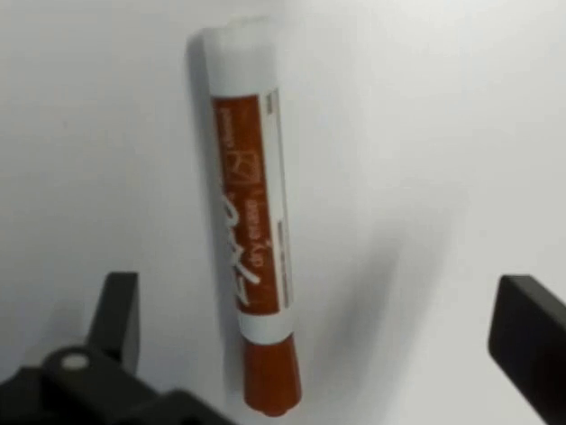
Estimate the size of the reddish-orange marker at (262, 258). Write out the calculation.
Actual size ≈ 12.1 cm
Opposite edges: (235, 21), (280, 414)
Size in pixels = √((280 - 235)² + (414 - 21)²) = 396 px
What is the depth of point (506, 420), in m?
0.225
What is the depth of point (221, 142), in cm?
18.4
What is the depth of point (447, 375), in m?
0.219
